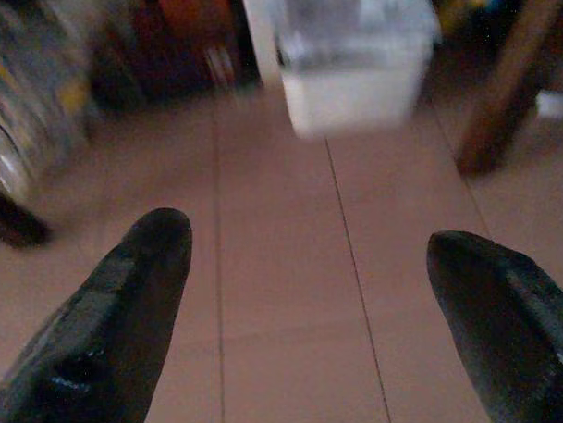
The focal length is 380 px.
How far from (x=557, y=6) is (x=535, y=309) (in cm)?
61.7

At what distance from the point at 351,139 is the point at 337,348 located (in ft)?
1.636

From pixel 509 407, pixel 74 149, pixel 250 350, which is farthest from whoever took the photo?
pixel 74 149

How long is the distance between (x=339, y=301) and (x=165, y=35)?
0.772 metres

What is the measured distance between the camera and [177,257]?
0.291ft

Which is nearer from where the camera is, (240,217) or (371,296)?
(371,296)

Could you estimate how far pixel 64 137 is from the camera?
0.977 m

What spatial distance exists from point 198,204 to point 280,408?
48.3 cm

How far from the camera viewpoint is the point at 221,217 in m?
0.880

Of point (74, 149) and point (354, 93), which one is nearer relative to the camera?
point (354, 93)

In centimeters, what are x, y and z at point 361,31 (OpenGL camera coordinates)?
(15.9, 35.7, -73.2)

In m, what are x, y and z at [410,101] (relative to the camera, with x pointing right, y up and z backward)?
(0.316, 0.270, -0.905)

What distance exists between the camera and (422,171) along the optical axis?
0.862m

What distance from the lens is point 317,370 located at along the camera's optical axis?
699 mm

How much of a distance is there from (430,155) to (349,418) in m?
0.593

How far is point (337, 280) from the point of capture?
2.550 feet

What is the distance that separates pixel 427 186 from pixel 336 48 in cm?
36.3

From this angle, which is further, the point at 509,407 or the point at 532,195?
the point at 532,195

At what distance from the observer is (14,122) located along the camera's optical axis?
3.032 ft

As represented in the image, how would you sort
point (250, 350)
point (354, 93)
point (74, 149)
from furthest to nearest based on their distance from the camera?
point (74, 149) > point (354, 93) > point (250, 350)

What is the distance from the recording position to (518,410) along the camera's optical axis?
0.218 feet

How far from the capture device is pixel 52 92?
89.1 cm

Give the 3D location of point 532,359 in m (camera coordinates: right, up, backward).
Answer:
(0.042, -0.025, -0.062)
